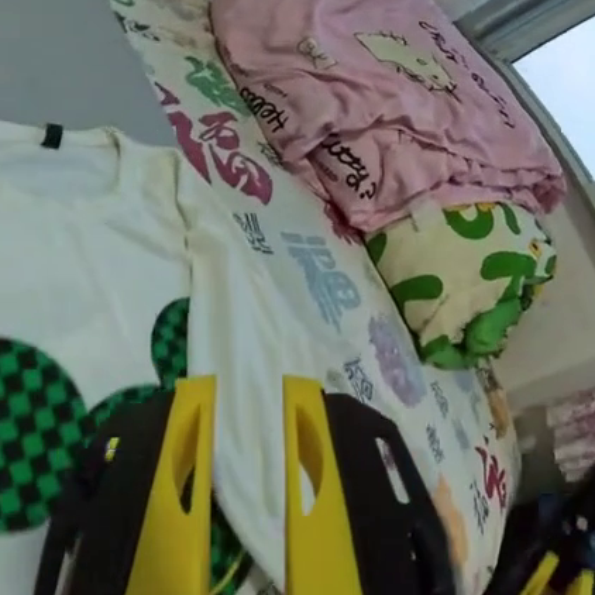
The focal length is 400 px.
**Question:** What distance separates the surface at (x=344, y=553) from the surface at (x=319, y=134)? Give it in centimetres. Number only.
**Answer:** 86

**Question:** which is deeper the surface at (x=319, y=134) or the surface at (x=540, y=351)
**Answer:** surface at (x=540, y=351)

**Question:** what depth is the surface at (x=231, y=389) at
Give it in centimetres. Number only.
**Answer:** 43

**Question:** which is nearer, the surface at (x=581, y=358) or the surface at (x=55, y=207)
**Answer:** surface at (x=55, y=207)

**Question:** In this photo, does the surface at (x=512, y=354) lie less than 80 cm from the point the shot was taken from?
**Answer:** Nope.

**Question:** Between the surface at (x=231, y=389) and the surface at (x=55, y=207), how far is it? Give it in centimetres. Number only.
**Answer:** 28

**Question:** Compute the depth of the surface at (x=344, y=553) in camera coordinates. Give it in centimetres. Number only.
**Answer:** 6

